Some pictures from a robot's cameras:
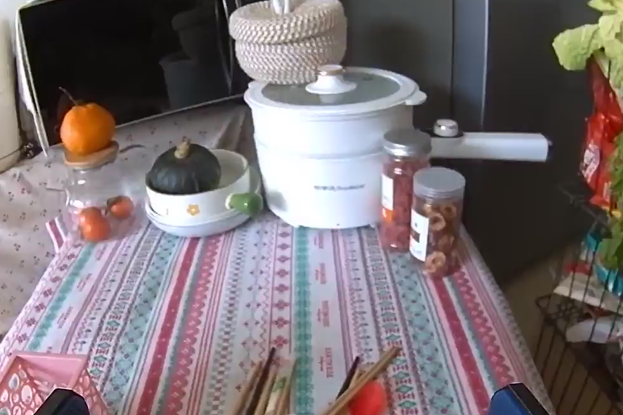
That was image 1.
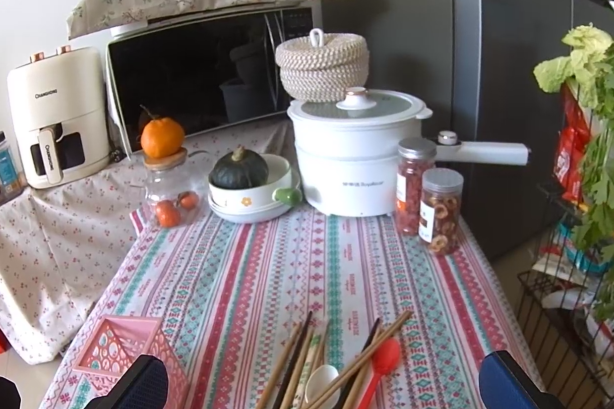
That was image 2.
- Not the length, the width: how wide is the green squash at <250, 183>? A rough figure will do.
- I'd say 4 inches.
